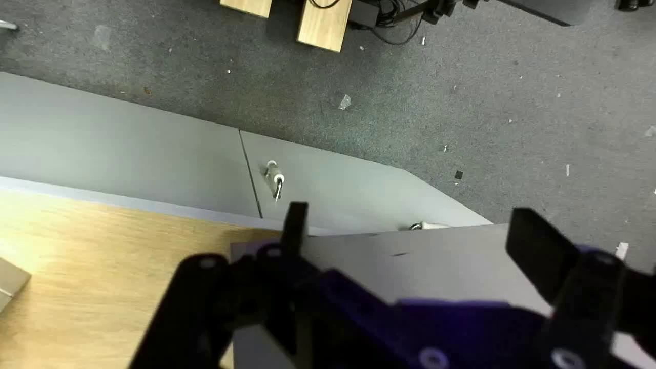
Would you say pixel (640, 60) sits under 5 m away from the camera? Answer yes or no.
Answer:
yes
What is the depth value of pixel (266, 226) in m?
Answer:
~0.5 m
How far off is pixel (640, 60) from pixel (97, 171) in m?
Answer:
~2.5 m
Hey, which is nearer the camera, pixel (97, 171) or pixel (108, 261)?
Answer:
pixel (108, 261)
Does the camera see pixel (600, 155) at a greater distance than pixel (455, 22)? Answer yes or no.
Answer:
yes
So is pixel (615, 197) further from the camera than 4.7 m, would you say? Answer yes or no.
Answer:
no
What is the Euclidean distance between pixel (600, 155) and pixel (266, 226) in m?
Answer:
~2.3 m
